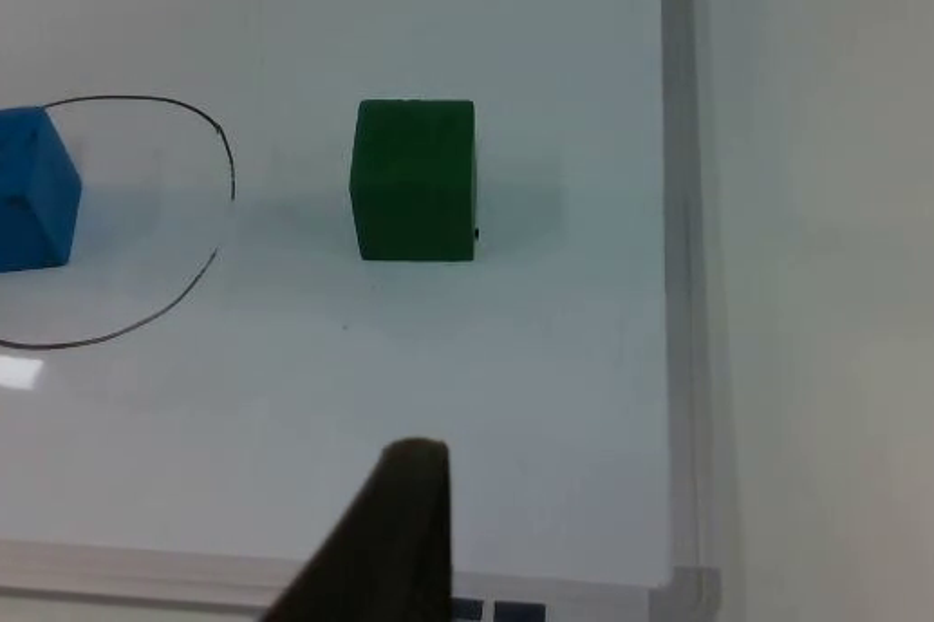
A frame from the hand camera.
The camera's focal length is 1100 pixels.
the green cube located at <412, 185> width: 4.9 cm
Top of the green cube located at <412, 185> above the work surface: 5.7 cm
